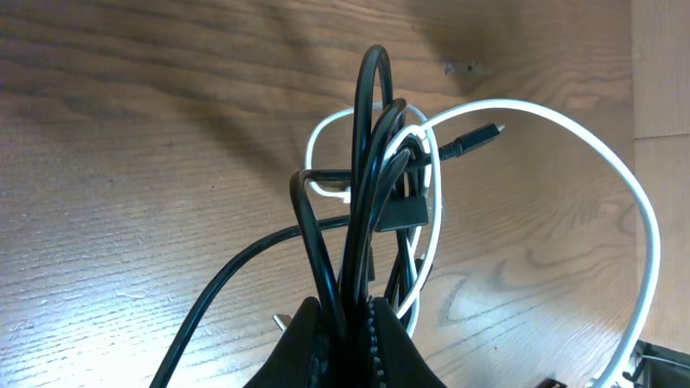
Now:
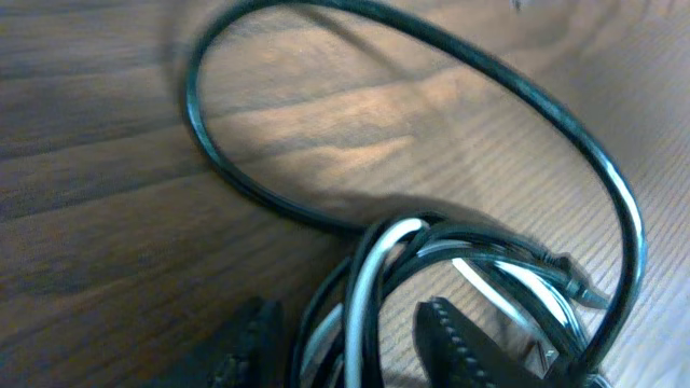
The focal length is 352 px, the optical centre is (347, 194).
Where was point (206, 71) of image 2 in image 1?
[304, 54]
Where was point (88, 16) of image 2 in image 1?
[273, 21]
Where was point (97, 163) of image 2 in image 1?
[262, 73]
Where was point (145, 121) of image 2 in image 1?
[280, 64]
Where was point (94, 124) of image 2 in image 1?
[265, 59]
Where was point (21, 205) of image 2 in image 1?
[239, 78]
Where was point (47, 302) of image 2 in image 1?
[238, 111]
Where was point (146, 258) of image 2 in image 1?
[267, 111]
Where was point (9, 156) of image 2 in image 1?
[240, 61]
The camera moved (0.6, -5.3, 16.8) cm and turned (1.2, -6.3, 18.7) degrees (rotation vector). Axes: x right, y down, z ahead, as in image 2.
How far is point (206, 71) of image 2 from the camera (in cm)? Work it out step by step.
In image 1: (304, 54)
Lens distortion: small
Without the rotation = (304, 54) rotated by (-1.2, 6.3, -18.7) degrees = (302, 79)
Disparity in x = 302 − 206 = 96 px
Pixels from centre = 302 − 347 = -45 px
Depth = (focal length × move right − pixels from centre × move ahead) ÷ disparity = (352 × 0.6 − (-45) × 16.8) ÷ 96 = (211.2 − (-756)) ÷ 96 = 967.2 ÷ 96 = 10.1 cm
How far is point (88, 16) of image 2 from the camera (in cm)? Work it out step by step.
In image 1: (273, 21)
Lens distortion: small
Without the rotation = (273, 21) rotated by (-1.2, 6.3, -18.7) degrees = (264, 60)
Disparity in x = 264 − 88 = 176 px
Pixels from centre = 264 − 347 = -83 px
Depth = (focal length × move right − pixels from centre × move ahead) ÷ disparity = (352 × 0.6 − (-83) × 16.8) ÷ 176 = (211.2 − (-1394.4)) ÷ 176 = 1605.6 ÷ 176 = 9.1 cm
